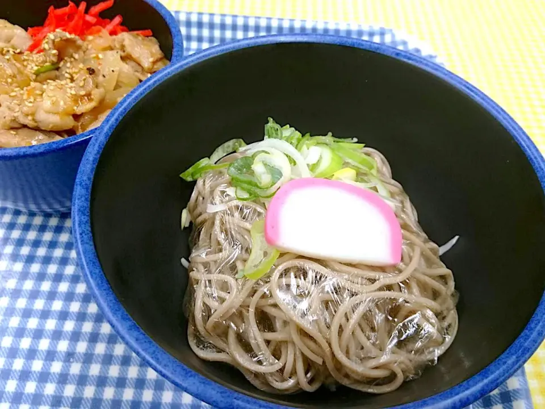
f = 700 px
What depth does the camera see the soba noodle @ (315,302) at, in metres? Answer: Close to 0.264 m.
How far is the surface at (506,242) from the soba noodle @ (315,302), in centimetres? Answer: Roughly 7.8 cm in a straight line.
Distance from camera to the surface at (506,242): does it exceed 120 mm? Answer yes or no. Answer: yes
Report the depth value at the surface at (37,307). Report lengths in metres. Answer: Looks like 0.300 m.
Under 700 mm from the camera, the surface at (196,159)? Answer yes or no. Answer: yes
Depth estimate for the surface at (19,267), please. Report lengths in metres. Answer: It's about 0.313 m away.
